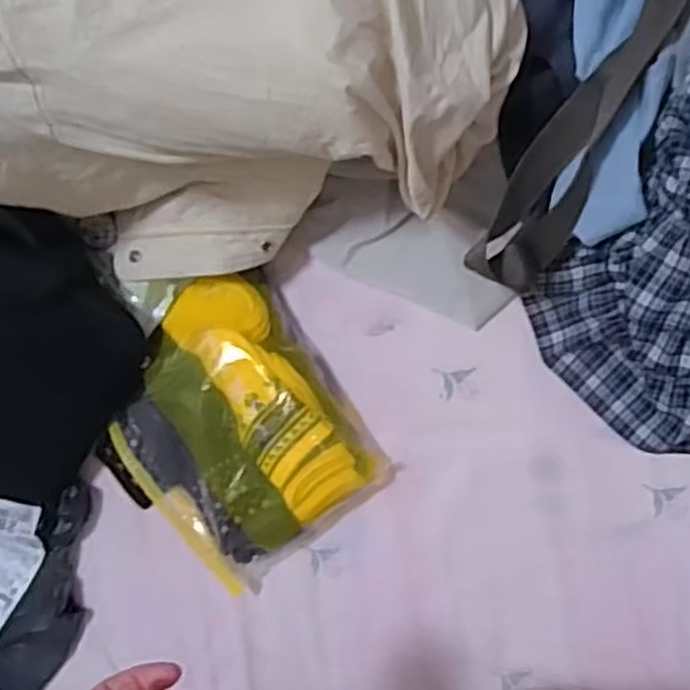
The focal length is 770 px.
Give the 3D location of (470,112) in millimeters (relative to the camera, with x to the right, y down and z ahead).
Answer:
(90, -156, 537)

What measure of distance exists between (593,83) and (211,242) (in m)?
0.336

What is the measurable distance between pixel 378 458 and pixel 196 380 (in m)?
0.175

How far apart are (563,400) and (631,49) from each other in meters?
0.287

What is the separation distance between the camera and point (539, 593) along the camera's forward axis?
0.674 meters

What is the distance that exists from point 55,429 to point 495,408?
0.404 m

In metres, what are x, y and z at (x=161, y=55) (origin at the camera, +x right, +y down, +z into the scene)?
(-0.106, -0.172, 0.505)

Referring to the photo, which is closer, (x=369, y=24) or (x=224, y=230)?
(x=369, y=24)

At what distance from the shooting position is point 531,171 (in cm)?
60.6

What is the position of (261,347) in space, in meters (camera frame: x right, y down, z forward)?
(-0.068, 0.006, 0.704)

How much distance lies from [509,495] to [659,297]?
0.741 ft

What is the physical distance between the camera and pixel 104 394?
73.5cm

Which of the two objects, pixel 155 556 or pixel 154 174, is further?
pixel 155 556

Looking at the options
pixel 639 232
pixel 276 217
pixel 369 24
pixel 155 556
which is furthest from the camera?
pixel 155 556

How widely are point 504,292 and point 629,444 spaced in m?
0.175

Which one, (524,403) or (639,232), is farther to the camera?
(524,403)

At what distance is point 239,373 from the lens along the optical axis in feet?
2.281

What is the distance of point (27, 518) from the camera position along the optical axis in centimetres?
77.4

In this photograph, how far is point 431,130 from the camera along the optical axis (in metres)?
0.535

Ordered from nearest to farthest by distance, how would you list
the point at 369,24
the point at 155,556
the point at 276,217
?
the point at 369,24, the point at 276,217, the point at 155,556

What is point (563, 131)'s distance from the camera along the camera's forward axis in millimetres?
600

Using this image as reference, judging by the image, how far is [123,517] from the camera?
783mm

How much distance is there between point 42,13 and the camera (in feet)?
1.639
